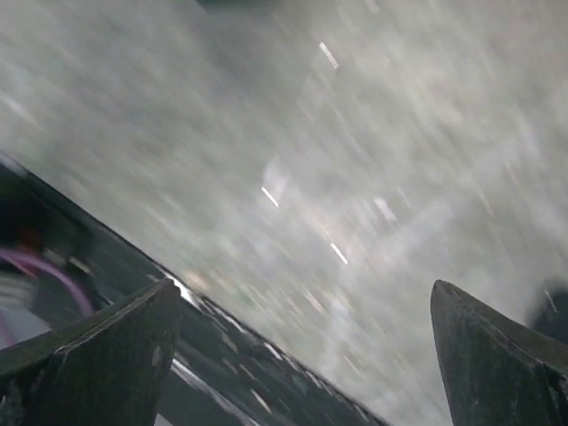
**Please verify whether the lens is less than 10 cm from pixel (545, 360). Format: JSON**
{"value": true}

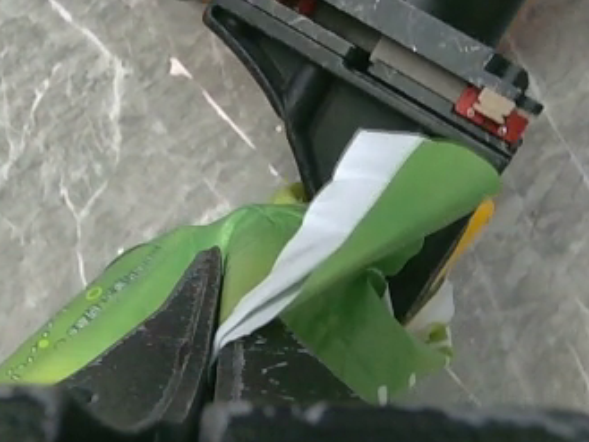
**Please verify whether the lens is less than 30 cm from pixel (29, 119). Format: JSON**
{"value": false}

